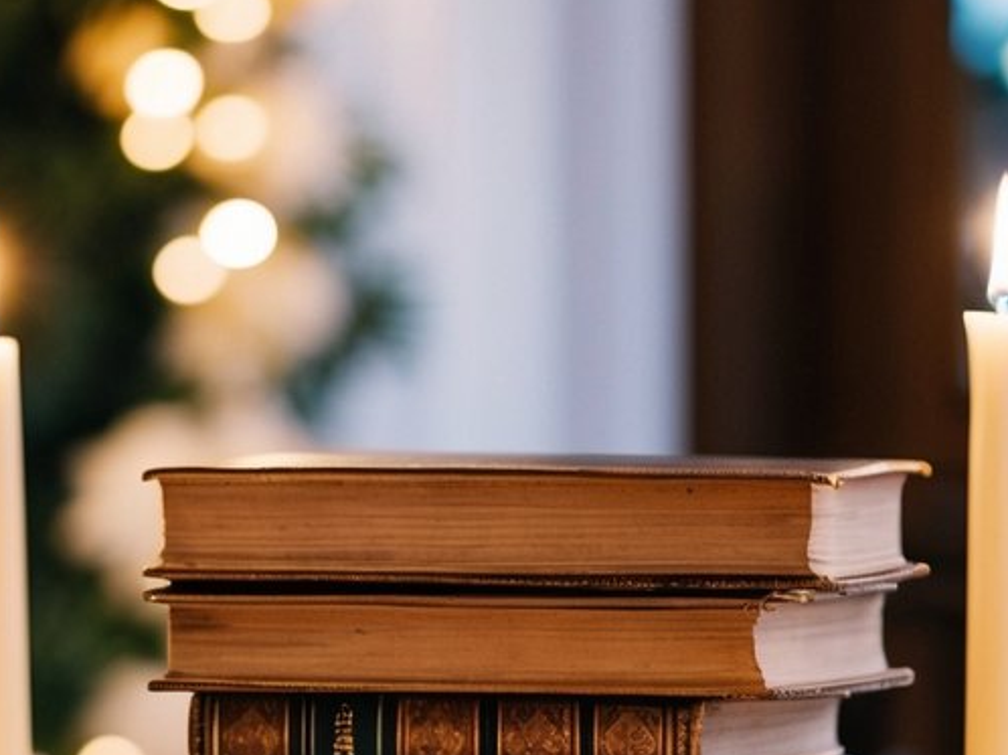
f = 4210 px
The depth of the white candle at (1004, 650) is 4.2 feet.
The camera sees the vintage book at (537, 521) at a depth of 3.9 feet.
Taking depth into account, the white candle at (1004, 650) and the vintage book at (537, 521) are 0.6 feet apart.
